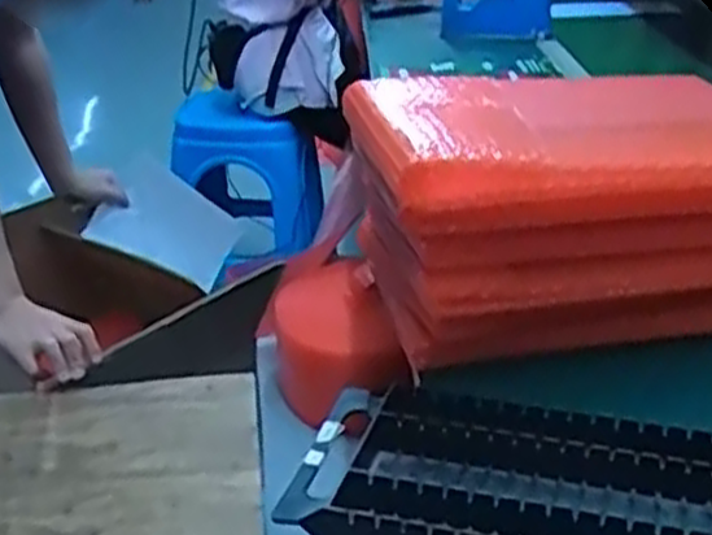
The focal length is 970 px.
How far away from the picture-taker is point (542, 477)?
61.1 centimetres

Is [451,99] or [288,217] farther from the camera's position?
[288,217]

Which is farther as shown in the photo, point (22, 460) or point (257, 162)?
point (257, 162)

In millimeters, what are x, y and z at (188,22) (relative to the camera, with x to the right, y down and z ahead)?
(-380, -556, 2232)

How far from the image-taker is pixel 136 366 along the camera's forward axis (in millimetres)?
1334

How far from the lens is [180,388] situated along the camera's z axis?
1236mm

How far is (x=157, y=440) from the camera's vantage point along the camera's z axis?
3.729 feet

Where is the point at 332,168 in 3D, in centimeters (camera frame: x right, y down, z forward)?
(-5.8, -24.9, 244.7)

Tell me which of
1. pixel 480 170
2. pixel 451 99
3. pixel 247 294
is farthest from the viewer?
pixel 247 294

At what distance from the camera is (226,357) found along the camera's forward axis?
56.23 inches

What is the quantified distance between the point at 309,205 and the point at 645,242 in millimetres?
1785

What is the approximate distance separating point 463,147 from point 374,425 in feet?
0.64

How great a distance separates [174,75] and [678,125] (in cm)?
176.5

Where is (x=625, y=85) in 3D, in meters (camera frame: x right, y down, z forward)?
(0.219, -0.148, 0.781)

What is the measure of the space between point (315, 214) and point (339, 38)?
450 mm

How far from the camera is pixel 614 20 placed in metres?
2.16

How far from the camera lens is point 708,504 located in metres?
0.59

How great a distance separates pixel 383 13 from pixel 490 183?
1.40m

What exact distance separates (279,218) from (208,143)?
256mm

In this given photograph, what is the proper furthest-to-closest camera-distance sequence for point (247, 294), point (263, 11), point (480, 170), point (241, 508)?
1. point (263, 11)
2. point (247, 294)
3. point (241, 508)
4. point (480, 170)

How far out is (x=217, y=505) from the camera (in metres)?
1.04

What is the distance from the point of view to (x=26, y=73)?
181.3cm

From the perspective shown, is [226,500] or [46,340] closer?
[226,500]
